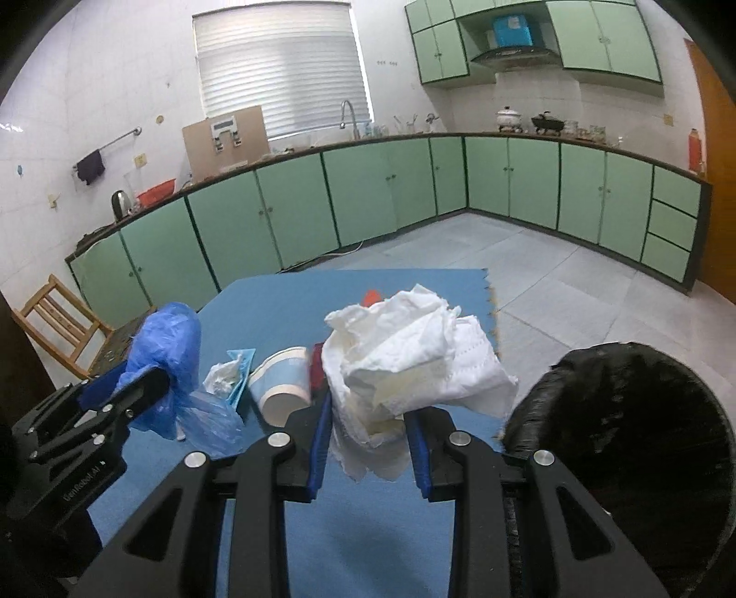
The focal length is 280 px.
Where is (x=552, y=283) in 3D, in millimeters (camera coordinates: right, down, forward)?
(976, -156, 1269)

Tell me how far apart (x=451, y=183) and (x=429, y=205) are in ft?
1.07

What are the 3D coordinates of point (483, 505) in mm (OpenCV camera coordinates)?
(26, 43, 49)

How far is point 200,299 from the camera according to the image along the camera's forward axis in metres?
1.51

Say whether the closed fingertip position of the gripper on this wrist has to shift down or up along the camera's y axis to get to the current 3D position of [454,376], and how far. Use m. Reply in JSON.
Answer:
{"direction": "up", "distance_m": 0.018}

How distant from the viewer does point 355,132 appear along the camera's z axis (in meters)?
1.98

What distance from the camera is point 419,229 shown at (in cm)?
217.3

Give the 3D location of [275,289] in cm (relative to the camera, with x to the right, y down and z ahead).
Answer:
(-18.3, -4.7, 53.2)

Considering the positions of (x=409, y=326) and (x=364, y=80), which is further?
(x=364, y=80)

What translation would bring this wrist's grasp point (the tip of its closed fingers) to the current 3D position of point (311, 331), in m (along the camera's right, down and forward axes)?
(-0.083, -0.010, 0.268)

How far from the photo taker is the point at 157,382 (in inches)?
4.82

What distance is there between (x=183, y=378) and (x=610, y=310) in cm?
155.2

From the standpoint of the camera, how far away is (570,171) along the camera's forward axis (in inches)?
55.21

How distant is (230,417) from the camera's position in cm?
16.8

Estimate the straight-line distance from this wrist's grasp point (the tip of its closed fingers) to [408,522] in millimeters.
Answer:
130

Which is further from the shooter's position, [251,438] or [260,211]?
[260,211]

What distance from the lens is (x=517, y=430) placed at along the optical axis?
0.653ft

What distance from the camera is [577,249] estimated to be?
1553mm

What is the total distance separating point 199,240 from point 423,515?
167.7 centimetres

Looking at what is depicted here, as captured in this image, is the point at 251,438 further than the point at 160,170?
No

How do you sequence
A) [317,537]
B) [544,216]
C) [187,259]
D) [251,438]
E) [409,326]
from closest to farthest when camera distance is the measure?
[409,326] < [317,537] < [251,438] < [187,259] < [544,216]

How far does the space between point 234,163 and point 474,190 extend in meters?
1.98

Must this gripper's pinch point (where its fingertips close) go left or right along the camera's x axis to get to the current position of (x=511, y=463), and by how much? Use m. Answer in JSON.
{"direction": "right", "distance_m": 0.041}

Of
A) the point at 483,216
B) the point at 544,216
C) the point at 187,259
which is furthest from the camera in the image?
the point at 483,216

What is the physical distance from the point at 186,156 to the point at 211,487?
2.18 metres

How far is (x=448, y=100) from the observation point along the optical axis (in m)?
2.36
